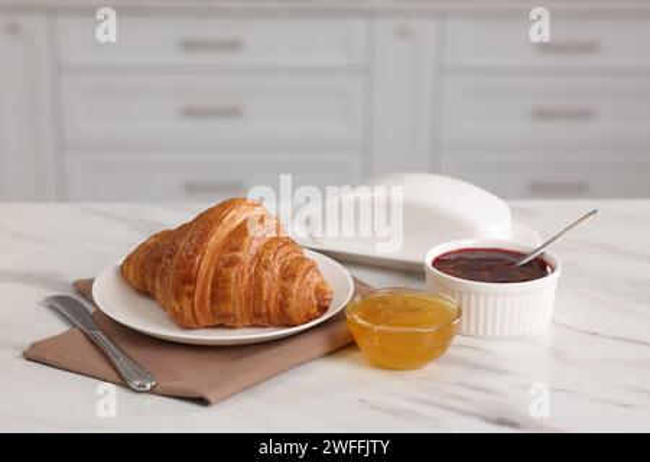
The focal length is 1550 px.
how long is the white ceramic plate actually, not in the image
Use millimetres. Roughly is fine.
172
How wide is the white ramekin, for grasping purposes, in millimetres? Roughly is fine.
93
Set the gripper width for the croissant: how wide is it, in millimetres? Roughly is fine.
88
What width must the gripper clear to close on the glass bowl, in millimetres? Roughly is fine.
73
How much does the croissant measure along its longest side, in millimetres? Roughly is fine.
141
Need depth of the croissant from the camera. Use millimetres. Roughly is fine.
1054
